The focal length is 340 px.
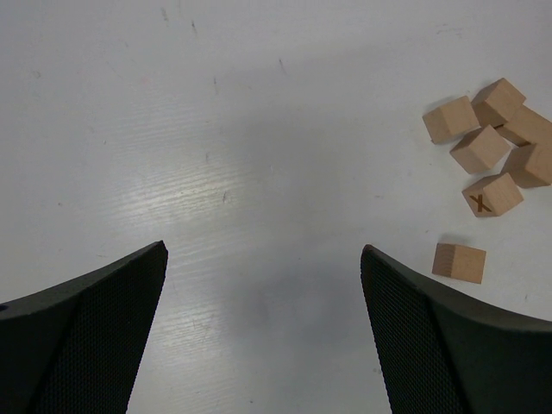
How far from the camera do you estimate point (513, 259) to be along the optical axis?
1.073 ft

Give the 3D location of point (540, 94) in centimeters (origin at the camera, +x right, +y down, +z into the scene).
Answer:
(26.9, -11.6, 33.8)

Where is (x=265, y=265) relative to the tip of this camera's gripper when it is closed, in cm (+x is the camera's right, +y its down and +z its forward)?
(-0.3, 3.2, 15.3)

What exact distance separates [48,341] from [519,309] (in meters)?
0.388

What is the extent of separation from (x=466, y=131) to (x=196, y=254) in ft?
0.923

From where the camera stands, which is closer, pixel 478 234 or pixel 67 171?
pixel 67 171

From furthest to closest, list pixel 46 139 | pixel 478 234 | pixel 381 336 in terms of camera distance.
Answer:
pixel 478 234
pixel 46 139
pixel 381 336

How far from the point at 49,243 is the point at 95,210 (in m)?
0.047

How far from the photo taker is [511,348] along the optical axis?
52mm

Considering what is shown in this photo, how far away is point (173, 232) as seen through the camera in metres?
0.296

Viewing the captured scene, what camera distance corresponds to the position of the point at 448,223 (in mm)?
322

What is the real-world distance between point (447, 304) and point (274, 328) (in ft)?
0.781

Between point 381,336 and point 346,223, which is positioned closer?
point 381,336

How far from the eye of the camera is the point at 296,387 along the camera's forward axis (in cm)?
30.0

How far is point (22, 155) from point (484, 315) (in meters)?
0.346

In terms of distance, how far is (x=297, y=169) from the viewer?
1.016ft

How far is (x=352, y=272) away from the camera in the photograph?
0.310m

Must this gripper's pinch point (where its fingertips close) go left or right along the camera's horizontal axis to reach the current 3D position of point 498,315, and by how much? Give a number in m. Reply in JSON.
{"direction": "right", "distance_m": 0.055}

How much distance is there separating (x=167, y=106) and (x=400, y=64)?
22.4 centimetres

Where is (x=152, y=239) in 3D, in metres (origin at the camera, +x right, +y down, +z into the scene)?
(-0.107, 0.026, 0.294)

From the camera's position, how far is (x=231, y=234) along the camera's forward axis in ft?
0.988

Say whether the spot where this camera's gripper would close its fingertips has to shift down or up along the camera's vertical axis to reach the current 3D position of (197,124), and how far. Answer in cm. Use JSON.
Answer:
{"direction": "up", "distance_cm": 9.4}

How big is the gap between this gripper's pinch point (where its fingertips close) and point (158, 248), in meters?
0.044

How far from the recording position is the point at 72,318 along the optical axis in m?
0.082

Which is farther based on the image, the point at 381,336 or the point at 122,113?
the point at 122,113

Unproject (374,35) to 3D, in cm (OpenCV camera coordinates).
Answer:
(9.7, -16.8, 32.4)

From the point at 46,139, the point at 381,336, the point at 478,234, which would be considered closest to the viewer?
the point at 381,336
